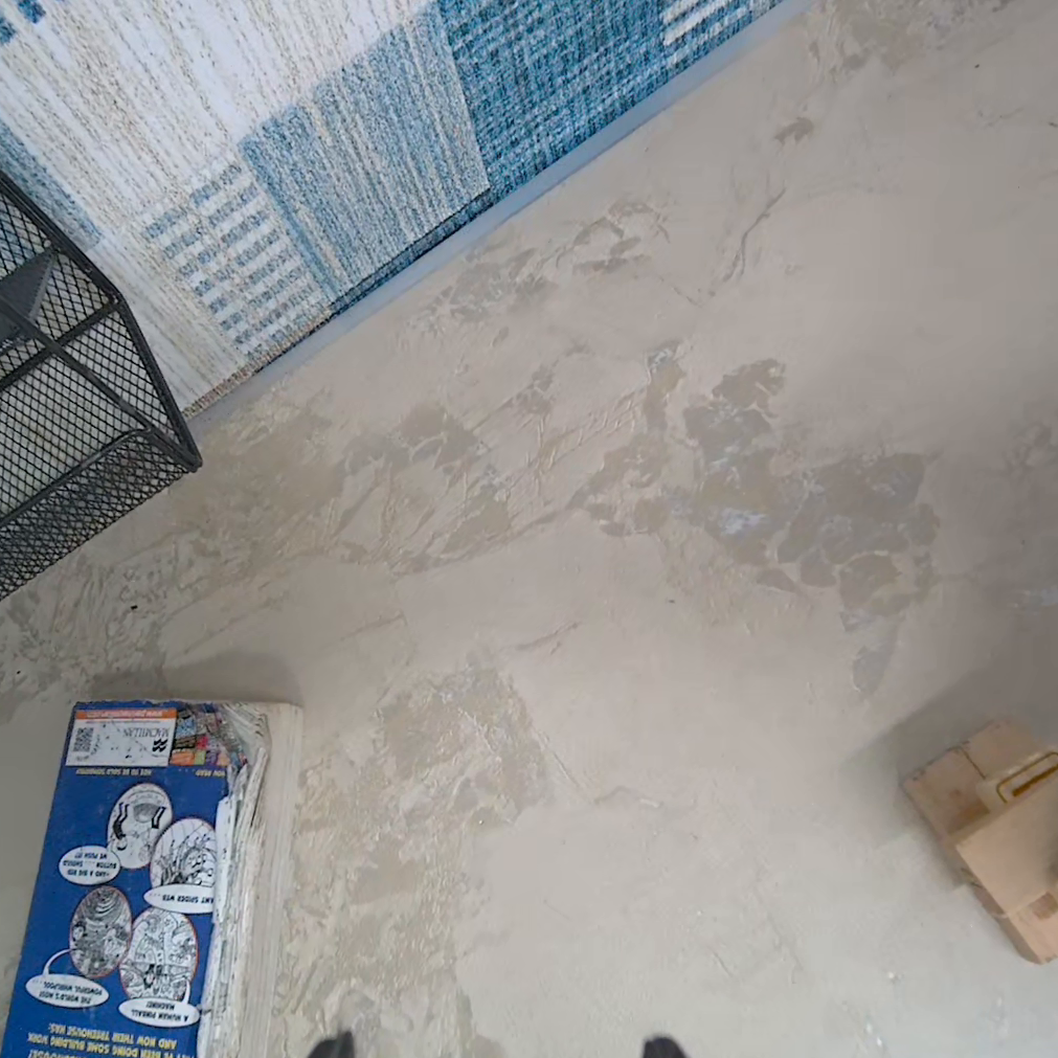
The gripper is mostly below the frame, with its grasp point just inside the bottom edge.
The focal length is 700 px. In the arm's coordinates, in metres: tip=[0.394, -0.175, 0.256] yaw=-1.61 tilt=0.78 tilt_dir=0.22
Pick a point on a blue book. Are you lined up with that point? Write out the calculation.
Blue book: at (140, 948)
Going straight down, the gripper lands at: (623, 876)
Gap right in the picture ≈ -0.224 m
Gap up in the picture ≈ -0.029 m
Picture right, in the arm's axes = (cos(yaw), sin(yaw)) = (cos(-1.61), sin(-1.61)) = (-0.039, -0.999)
Picture up, in the arm's axes = (-sin(yaw), cos(yaw)) = (0.999, -0.039)
Move = gap right × picture right + gap up × picture up = -0.224 × (-0.039, -0.999) + (-0.029) × (0.999, -0.039) = (-0.020, 0.225) m
Goal = tip + move = (0.394, -0.175) + (-0.020, 0.225) = (0.374, 0.050) m
Length of the move = √((-0.020)² + 0.225²) = 0.226 m
Lined up (within 0.02 m)? 0.226 ≥ 0.02, so no
